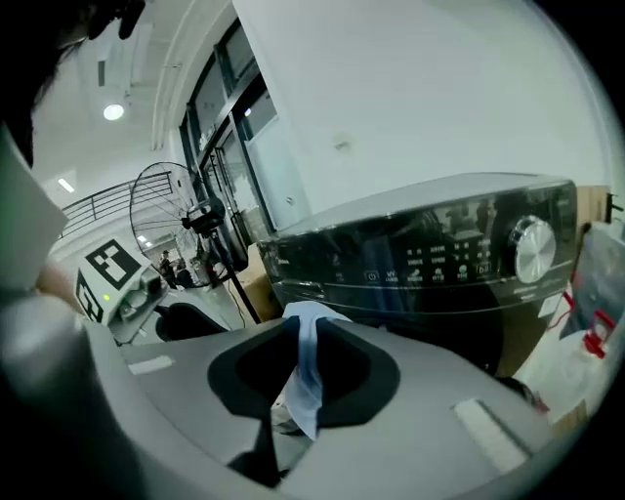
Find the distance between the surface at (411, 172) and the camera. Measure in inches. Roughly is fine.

25 in.

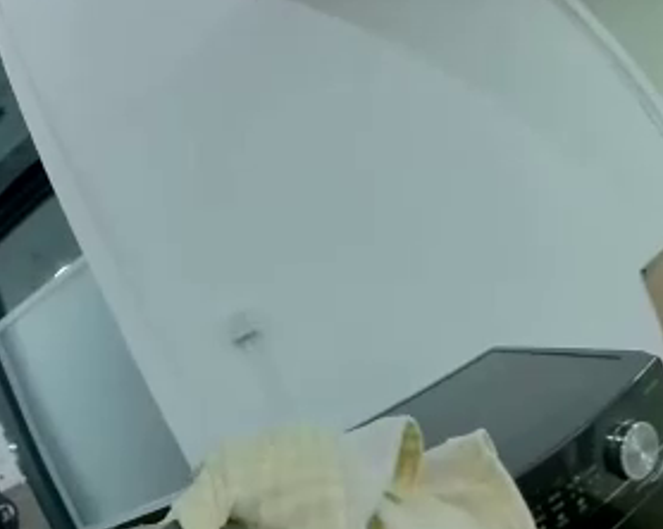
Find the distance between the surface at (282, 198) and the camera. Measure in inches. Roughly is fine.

46 in.

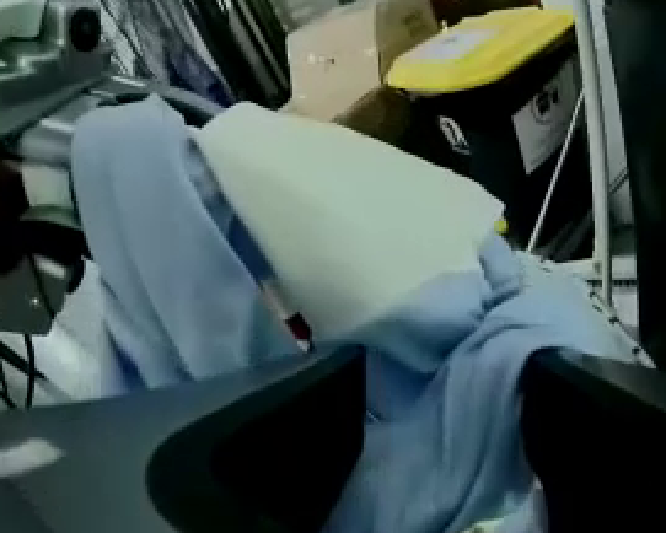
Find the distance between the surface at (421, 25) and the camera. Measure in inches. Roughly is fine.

38 in.

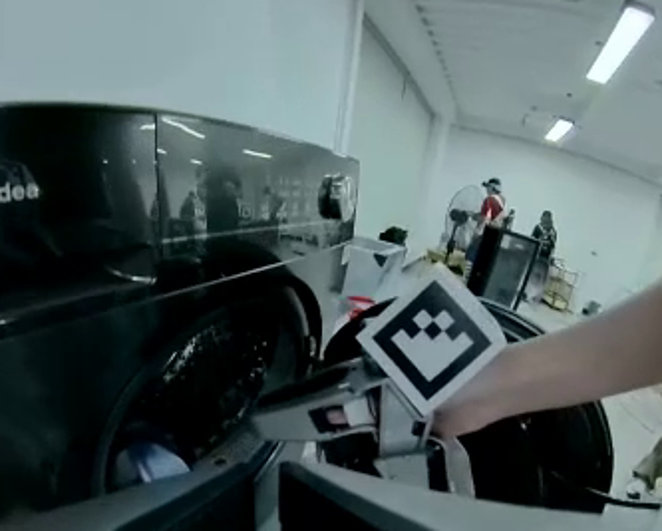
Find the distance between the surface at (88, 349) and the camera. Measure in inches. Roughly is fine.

6 in.

